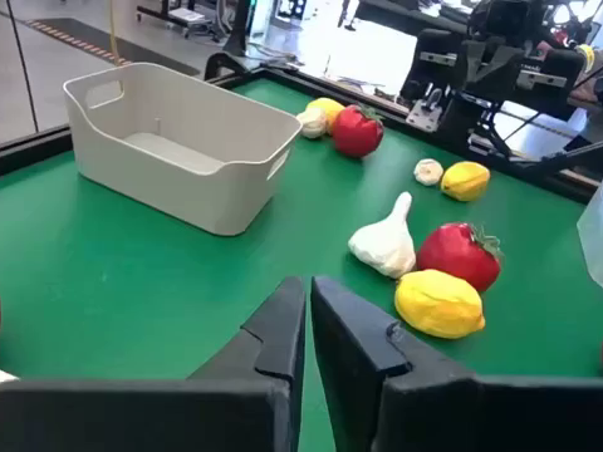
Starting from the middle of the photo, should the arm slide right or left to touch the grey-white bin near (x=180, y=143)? Left.
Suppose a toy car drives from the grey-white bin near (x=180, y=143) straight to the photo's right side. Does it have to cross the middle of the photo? Yes.
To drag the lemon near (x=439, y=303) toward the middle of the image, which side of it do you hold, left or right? Left.
